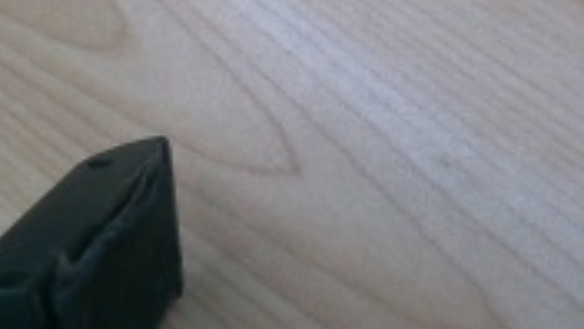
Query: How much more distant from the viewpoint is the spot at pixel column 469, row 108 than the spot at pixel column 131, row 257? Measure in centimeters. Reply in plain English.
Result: From the viewpoint, the spot at pixel column 469, row 108 is farther than the spot at pixel column 131, row 257 by approximately 3.6 cm.
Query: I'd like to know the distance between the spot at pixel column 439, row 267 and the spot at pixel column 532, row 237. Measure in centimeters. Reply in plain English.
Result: The real-world distance between the spot at pixel column 439, row 267 and the spot at pixel column 532, row 237 is approximately 1.5 cm.
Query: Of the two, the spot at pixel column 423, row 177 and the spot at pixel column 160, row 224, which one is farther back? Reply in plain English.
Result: Ranking the spot at pixel column 423, row 177 and the spot at pixel column 160, row 224 by depth, the farther comes out as the spot at pixel column 423, row 177.
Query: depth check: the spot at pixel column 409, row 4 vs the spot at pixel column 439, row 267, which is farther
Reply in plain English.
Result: Given the spot at pixel column 409, row 4 and the spot at pixel column 439, row 267, the farther one from the lens is the spot at pixel column 409, row 4.
